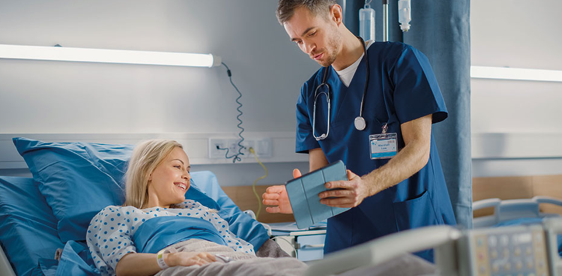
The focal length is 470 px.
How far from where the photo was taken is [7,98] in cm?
207

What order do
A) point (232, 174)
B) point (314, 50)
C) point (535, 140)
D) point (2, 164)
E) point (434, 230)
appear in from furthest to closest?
point (535, 140) > point (232, 174) > point (2, 164) > point (314, 50) > point (434, 230)

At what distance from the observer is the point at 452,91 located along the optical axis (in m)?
2.09

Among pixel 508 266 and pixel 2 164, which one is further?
pixel 2 164

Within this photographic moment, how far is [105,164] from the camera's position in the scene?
6.36 ft

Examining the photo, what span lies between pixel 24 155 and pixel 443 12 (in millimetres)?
1882

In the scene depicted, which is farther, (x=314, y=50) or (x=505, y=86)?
(x=505, y=86)

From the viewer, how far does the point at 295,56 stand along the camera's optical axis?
2562mm

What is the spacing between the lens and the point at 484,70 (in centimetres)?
280

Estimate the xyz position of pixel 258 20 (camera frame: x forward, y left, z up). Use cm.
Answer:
(248, 12, 62)

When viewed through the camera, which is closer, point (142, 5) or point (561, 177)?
point (142, 5)

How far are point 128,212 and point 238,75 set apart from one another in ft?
3.46

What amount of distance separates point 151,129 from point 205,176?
14.6 inches

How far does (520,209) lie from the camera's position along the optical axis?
2824mm

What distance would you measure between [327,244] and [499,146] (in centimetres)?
166

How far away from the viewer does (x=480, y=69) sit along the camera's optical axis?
279cm

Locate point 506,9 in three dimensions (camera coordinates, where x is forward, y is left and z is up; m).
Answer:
(2.96, -1.43, 0.81)

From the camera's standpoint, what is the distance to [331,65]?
1741mm

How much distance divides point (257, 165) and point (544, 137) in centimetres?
187

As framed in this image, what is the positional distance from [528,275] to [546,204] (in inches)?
103

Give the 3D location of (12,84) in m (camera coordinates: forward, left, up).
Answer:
(2.08, 1.18, 0.23)

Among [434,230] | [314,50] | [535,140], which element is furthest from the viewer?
[535,140]

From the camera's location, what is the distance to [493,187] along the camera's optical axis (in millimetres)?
2864
